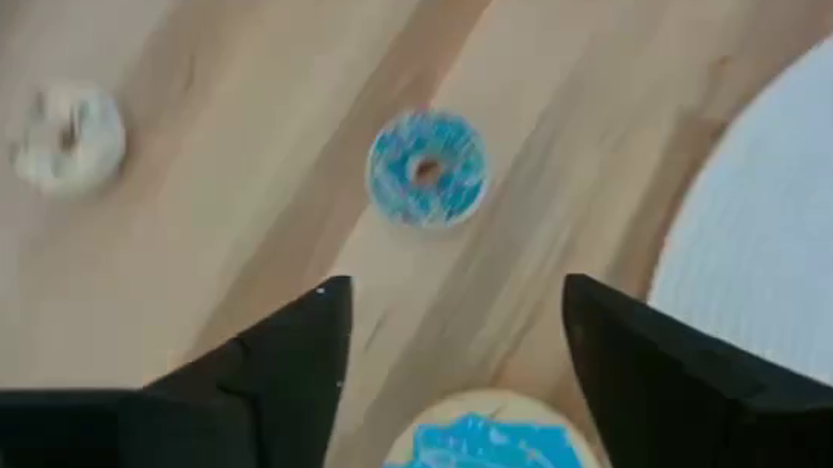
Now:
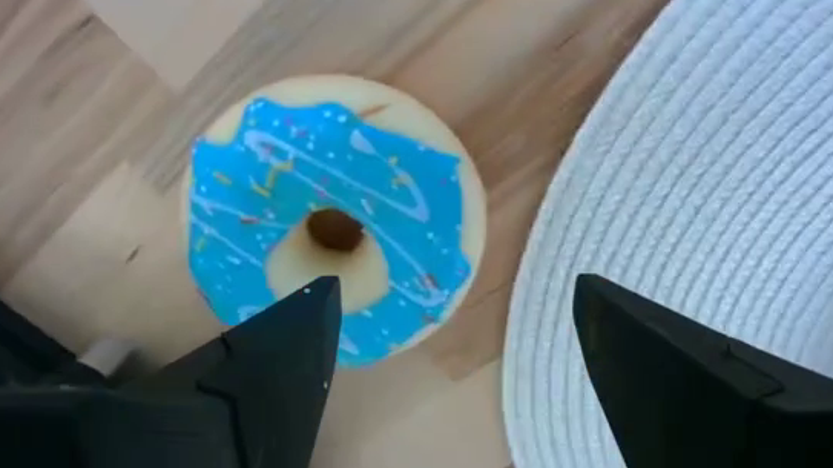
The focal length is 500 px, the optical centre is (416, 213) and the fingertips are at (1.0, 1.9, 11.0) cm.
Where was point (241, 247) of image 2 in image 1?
out of view
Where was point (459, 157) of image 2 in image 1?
[563, 426]
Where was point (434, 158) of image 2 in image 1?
[548, 434]
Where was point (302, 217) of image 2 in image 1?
out of view
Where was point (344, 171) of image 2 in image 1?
[492, 460]
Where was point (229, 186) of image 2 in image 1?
out of view
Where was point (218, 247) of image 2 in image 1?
out of view
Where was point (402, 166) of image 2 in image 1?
[530, 445]
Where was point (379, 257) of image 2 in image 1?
out of view
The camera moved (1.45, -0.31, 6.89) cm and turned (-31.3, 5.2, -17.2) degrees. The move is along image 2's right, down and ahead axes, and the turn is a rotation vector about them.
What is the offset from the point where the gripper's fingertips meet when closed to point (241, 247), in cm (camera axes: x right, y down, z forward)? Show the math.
Match in image 1: out of view, so can't triangulate
Estimated depth ~ 12.4 cm
Right of the camera = (x - centre x) * depth / focal length = (241 - 416) * 12.4 / 500 = -4.3 cm
Down from the camera = (y - centre y) * depth / focal length = (247 - 213) * 12.4 / 500 = 0.8 cm
From the fingertips = (right, down, depth) - fingertips = (-4.3, 0.8, 12.4) - (1.0, 1.9, 11.0) = (-5.3, -1.1, 1.4) cm
Is that point where the fingertips would close? no
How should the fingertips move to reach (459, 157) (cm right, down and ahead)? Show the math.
Match in image 1: (563, 426)
Lens distortion: small
With the camera's turn undone = (563, 426) rotated by (31.3, -5.2, 17.2) degrees = (481, 167)
Shift in x = 481 - 459 = 22 px
Pixels from centre = 481 - 416 = 65 px
Depth = (focal length * move right - pixels from centre * move ahead) / shift = (500 * 1.45 - 65 * 6.89) / 22 = (725 - 447.85) / 22 = 277.15 / 22 = 12.6 cm
Right of the camera = (x - centre x) * depth / focal length = (459 - 416) * 12.6 / 500 = 1.1 cm
Down from the camera = (y - centre y) * depth / focal length = (157 - 213) * 12.6 / 500 = -1.4 cm
From the fingertips = (right, down, depth) - fingertips = (1.1, -1.4, 12.6) - (1.0, 1.9, 11.0) = (0.1, -3.3, 1.6) cm
Is that point where the fingertips would close? no
